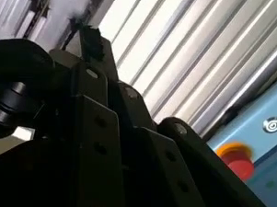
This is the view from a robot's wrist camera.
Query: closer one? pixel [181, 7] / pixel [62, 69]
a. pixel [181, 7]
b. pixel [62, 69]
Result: b
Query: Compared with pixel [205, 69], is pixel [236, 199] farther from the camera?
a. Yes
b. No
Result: b
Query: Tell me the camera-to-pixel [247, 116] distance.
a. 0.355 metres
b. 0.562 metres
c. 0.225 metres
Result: a
